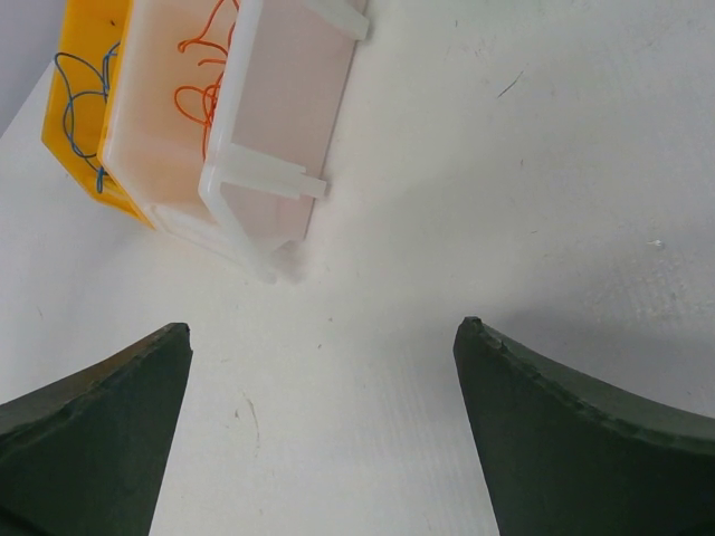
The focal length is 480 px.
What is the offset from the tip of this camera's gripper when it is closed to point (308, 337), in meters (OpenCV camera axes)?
(-0.018, 0.021, 0.128)

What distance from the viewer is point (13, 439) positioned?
0.063 m

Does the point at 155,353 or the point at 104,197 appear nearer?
the point at 155,353

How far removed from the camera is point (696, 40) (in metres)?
0.177

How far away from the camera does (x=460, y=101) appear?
23.2 cm

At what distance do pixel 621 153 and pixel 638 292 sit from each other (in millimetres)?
53

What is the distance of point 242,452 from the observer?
11.93 inches

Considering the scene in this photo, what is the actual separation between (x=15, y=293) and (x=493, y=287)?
0.649m

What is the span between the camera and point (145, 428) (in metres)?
0.108

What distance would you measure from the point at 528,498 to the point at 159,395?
88mm

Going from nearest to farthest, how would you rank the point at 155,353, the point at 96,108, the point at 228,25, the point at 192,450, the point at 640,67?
1. the point at 155,353
2. the point at 640,67
3. the point at 228,25
4. the point at 192,450
5. the point at 96,108

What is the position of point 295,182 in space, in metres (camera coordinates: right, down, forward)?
(-0.033, -0.045, 0.255)

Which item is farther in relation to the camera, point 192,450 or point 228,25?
point 192,450

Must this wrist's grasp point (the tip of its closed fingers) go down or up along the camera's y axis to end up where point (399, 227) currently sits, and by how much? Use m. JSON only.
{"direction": "up", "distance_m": 0.040}

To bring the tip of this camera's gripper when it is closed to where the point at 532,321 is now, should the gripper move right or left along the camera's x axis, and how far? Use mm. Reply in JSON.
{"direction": "right", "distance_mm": 82}

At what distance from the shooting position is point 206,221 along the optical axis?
28.5 centimetres

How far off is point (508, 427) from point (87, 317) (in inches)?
18.13

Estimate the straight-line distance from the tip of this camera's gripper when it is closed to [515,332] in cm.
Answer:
9.6

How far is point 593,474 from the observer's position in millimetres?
76

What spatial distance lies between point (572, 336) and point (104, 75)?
36.9cm

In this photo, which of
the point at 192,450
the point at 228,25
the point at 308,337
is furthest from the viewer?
the point at 192,450

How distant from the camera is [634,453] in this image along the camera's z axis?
6.6cm

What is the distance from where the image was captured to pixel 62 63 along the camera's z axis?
352 mm

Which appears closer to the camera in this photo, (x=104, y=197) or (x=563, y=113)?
(x=563, y=113)

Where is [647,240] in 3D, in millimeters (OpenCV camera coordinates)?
(105, -10, 181)

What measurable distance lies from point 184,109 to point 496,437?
0.277 metres

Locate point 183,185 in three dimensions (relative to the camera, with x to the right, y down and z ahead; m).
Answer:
(-0.118, -0.055, 0.319)
